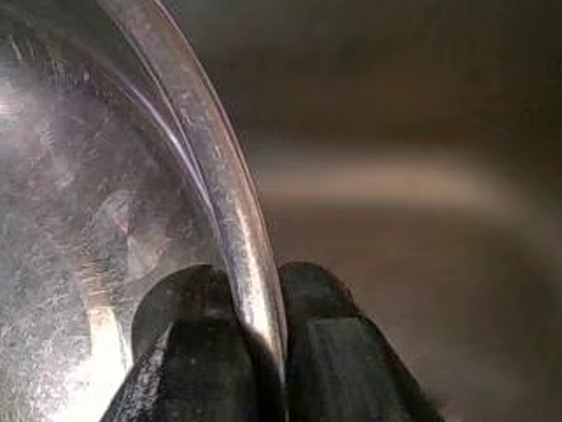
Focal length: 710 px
how much behind pixel 146,16 is pixel 291,177
Roughly is fine.

roughly 10in

